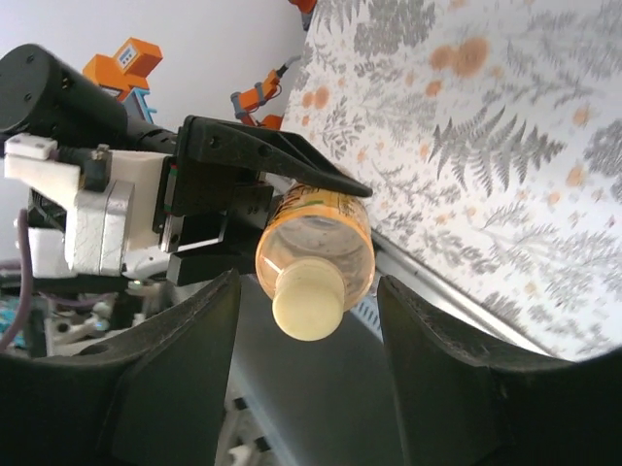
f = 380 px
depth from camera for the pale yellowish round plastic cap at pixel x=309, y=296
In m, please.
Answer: 0.155
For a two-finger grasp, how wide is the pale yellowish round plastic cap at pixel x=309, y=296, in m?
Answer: 0.029
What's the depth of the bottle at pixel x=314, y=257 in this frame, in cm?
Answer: 17.5
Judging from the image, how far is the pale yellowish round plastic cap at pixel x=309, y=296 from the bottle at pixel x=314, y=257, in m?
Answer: 0.025
